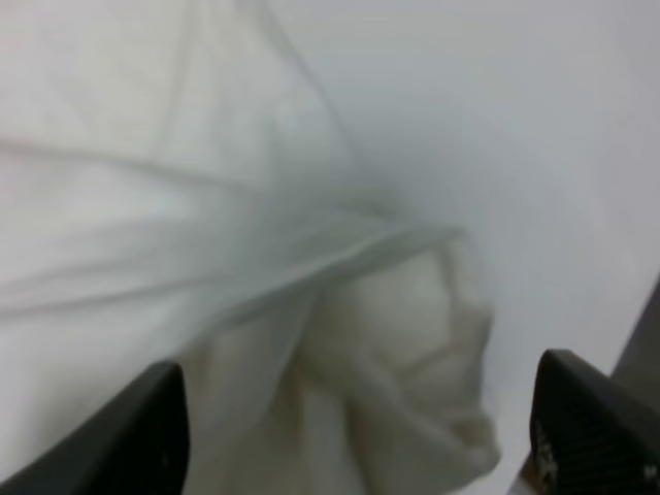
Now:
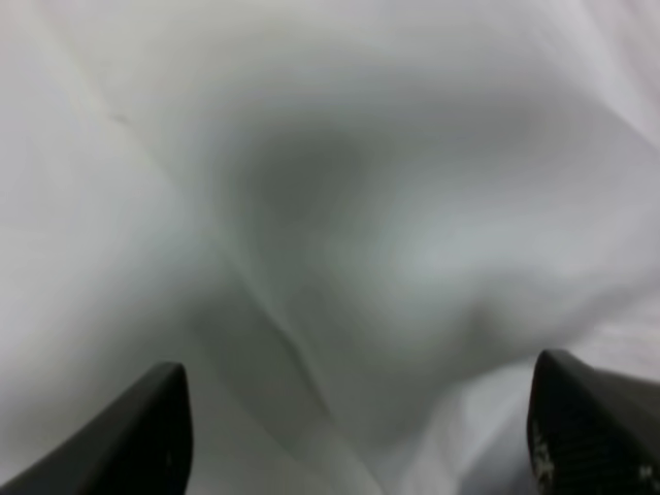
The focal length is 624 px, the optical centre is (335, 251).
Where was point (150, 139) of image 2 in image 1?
out of view
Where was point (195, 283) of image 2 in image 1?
out of view
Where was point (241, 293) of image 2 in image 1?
out of view
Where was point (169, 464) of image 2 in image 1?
on the gripper
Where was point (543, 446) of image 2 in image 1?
on the gripper
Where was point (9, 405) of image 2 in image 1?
out of view
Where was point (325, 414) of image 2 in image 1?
out of view
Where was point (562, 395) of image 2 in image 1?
on the gripper
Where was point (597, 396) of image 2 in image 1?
on the gripper
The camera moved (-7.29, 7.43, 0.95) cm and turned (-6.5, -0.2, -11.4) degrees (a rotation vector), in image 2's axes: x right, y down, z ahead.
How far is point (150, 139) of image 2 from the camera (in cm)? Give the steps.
Same point in image 1: out of view, so can't triangulate
Depth by eye ≈ 17.2 cm
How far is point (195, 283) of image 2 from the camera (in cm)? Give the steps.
Same point in image 1: out of view, so can't triangulate
Depth by eye ≈ 17.9 cm
